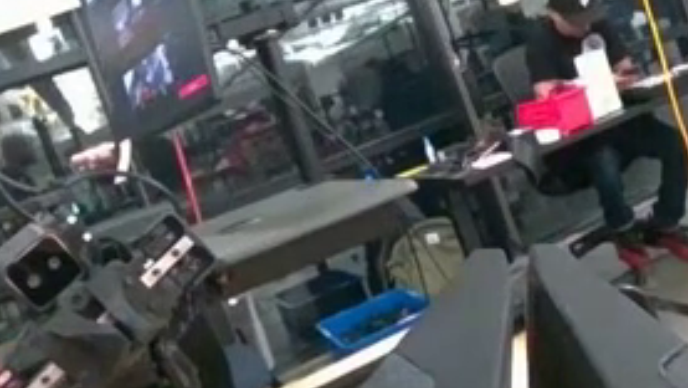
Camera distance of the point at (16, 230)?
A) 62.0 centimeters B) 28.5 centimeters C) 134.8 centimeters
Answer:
A)
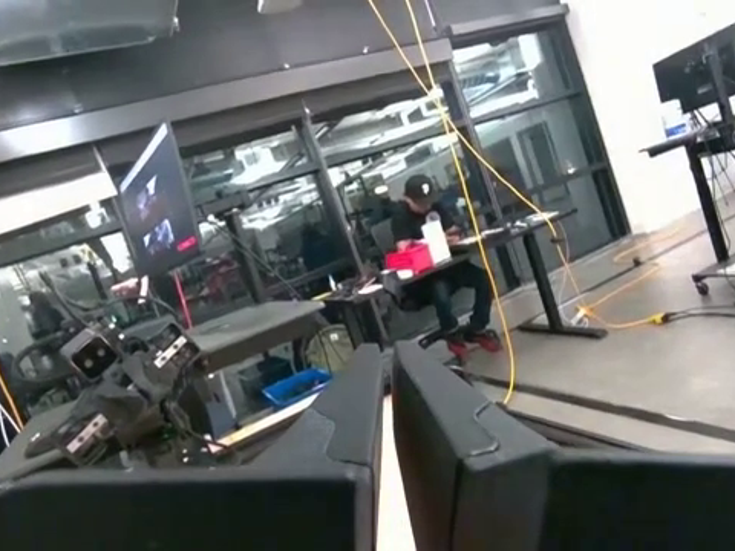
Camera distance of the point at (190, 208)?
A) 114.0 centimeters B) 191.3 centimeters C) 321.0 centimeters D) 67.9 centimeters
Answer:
A)
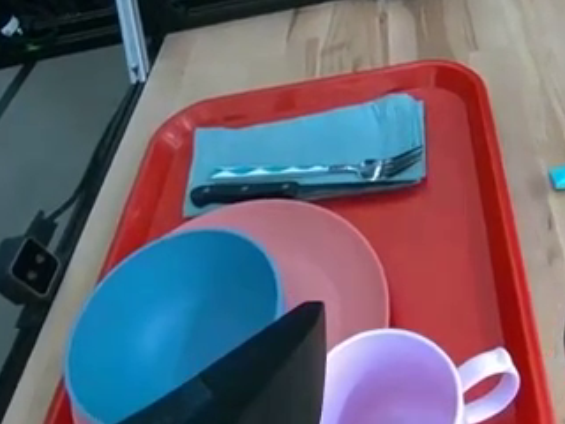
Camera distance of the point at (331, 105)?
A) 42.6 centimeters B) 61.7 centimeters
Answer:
B)
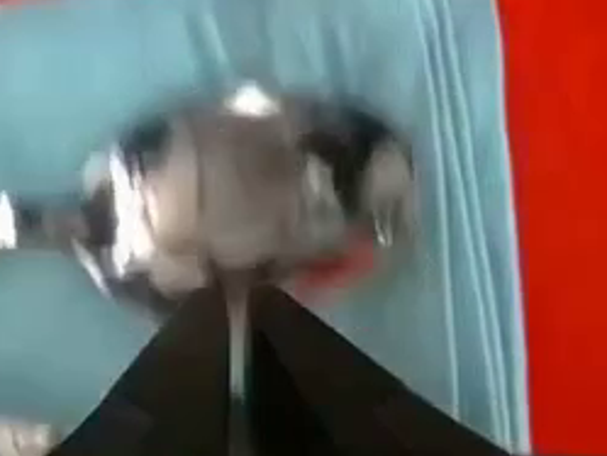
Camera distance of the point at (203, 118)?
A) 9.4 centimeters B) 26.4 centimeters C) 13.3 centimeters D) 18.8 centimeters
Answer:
C)
